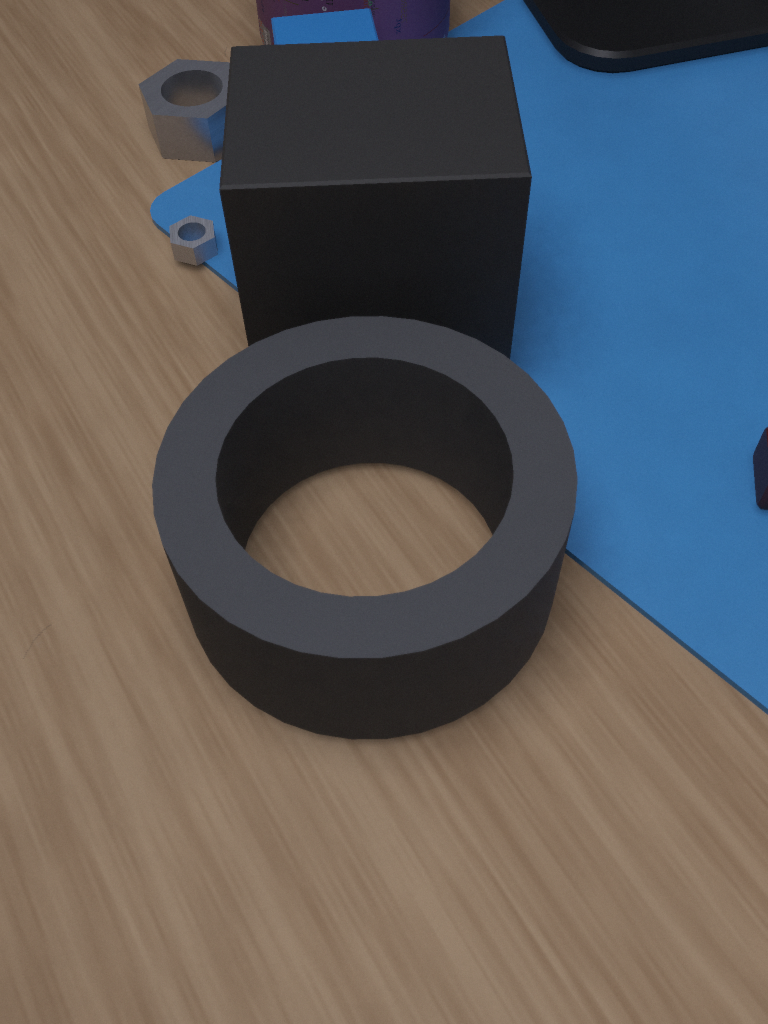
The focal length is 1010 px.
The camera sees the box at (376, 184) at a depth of 10.4 in.
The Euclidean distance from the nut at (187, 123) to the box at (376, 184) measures 6.6 in.
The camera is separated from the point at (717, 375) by 13.3 in.
